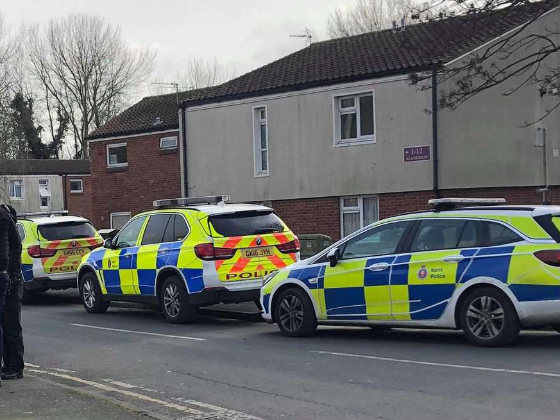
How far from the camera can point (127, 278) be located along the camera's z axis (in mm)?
15384

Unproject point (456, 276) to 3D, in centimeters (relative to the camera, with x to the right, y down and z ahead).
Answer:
(204, 77, 1081)

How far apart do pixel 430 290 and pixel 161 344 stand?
11.7 feet

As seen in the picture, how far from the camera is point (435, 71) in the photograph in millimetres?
21470

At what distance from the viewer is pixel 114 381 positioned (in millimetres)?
9208

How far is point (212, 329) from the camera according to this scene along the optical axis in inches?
540

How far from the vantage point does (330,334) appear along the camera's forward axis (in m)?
12.7

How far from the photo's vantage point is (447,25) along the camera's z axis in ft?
73.0

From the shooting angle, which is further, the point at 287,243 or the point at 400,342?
the point at 287,243

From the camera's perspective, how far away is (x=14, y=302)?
29.5 ft

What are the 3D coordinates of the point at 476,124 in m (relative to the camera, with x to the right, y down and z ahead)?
(4.87, -2.13, 23.30)

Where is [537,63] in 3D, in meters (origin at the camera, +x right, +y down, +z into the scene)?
(4.30, -2.46, 15.84)

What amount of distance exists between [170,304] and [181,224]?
129 centimetres

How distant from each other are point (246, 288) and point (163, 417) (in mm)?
6779

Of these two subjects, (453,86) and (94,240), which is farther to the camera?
(453,86)

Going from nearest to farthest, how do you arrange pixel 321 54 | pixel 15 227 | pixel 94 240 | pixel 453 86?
pixel 15 227 → pixel 94 240 → pixel 453 86 → pixel 321 54

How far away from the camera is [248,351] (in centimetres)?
1116

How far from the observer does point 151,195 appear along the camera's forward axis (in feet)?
105

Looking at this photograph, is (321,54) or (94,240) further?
(321,54)

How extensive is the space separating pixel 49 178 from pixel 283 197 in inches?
1289

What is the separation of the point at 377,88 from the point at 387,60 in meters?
1.12

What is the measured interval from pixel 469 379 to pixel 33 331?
7.58 meters

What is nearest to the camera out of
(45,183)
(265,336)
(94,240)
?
(265,336)
